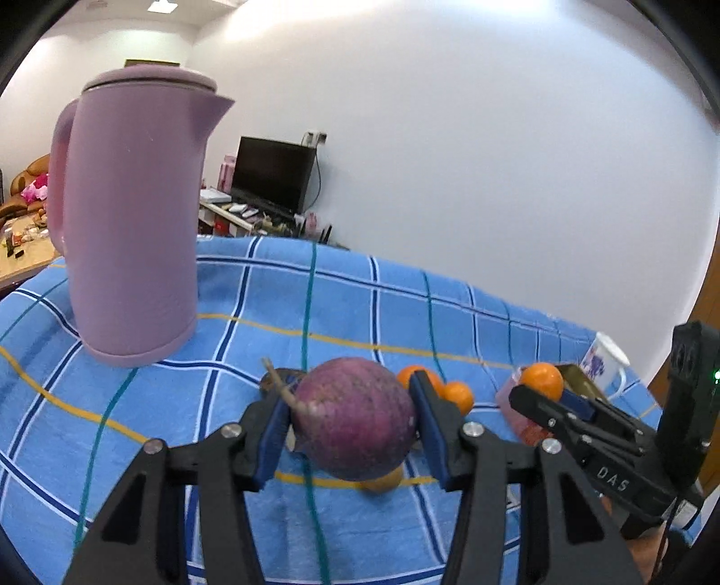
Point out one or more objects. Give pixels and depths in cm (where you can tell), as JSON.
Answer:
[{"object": "blue checked cloth", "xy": [270, 315], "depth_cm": 29.1}, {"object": "tall pink kettle", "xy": [131, 221], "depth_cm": 13.2}, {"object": "white mug", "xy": [605, 362]}, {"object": "small yellow-brown fruit", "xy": [383, 482]}, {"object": "round purple fruit", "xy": [356, 416], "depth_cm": 8.3}]

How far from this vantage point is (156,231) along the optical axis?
15.3cm

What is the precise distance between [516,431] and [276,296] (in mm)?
312

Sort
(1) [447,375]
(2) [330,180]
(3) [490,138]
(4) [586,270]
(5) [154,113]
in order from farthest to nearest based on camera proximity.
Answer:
(2) [330,180]
(3) [490,138]
(4) [586,270]
(1) [447,375]
(5) [154,113]

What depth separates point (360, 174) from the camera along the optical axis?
1.490 metres

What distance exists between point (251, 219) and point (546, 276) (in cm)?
171.6

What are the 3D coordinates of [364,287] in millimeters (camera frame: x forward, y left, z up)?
(335, -15, 25)

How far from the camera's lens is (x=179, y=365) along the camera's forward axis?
0.195m

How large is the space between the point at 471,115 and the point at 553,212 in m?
0.640

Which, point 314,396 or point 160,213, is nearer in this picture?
point 314,396

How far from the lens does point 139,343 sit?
174 millimetres

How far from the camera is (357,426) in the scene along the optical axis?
82 millimetres

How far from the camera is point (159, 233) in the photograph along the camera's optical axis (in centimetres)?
15.7

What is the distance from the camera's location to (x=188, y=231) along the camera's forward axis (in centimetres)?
19.1

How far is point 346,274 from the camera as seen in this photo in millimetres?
334

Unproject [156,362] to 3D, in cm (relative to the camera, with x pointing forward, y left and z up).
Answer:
(19.1, 16.9, -4.7)

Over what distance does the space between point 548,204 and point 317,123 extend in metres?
1.483

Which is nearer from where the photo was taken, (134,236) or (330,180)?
(134,236)
